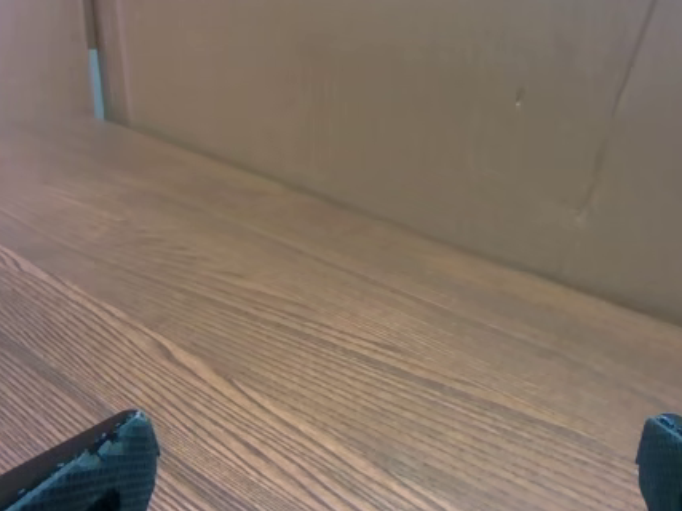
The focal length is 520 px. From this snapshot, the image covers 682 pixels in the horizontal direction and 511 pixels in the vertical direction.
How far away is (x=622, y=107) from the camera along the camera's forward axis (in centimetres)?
49.6

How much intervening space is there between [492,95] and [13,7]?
0.804 metres

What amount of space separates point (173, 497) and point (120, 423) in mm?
244

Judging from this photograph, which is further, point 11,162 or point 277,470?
point 11,162

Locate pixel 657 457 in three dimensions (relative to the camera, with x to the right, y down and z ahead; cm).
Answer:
(5.5, 3.5, 8.5)

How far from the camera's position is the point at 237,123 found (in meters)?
0.831

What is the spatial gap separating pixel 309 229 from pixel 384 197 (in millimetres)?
119

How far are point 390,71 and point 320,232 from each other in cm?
21.9

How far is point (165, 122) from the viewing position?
0.941 meters

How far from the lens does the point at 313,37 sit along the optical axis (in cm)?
68.6

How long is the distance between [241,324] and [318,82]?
0.389m

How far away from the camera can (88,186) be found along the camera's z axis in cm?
70.9

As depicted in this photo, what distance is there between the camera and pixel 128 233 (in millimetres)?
595

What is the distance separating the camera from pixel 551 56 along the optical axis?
0.517 m

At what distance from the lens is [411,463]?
337mm

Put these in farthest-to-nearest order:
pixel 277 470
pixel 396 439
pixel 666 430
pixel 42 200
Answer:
pixel 42 200, pixel 396 439, pixel 277 470, pixel 666 430

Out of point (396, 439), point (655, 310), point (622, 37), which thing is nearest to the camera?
point (396, 439)

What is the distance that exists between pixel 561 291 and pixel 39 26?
951 millimetres

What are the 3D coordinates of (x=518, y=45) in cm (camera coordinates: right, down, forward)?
(19.0, -22.4, 53.2)

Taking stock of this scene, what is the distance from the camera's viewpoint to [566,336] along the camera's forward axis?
1.634 ft

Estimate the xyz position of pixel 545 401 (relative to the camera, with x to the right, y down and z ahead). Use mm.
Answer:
(165, 118, 403)

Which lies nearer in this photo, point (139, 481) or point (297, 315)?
point (139, 481)

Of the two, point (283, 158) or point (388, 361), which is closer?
point (388, 361)
